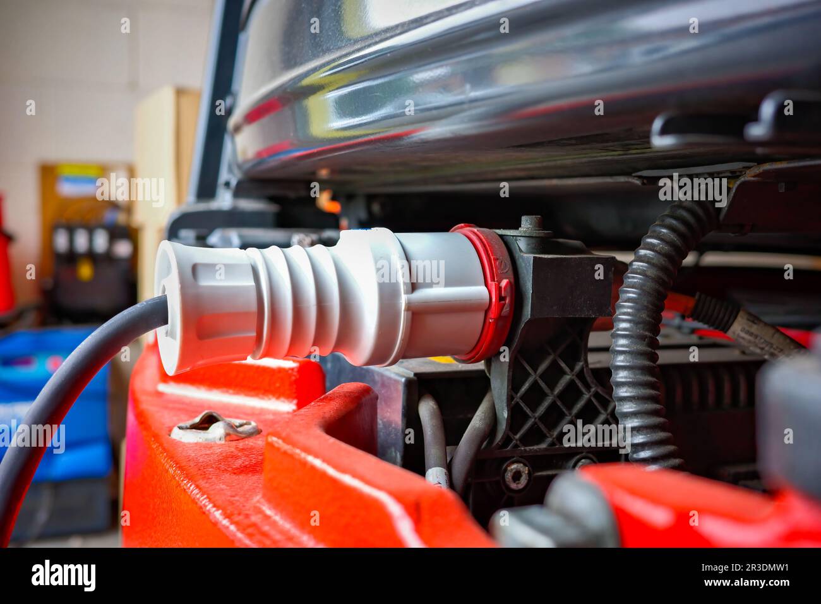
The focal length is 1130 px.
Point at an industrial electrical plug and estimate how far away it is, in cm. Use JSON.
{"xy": [337, 298], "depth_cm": 47.3}
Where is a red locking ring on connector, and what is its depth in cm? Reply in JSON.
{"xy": [495, 289], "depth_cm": 49.3}
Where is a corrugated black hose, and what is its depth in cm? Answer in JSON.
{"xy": [647, 326], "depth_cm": 48.5}
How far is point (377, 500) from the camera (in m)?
0.408
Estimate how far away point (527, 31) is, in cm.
41.7
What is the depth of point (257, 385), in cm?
64.6
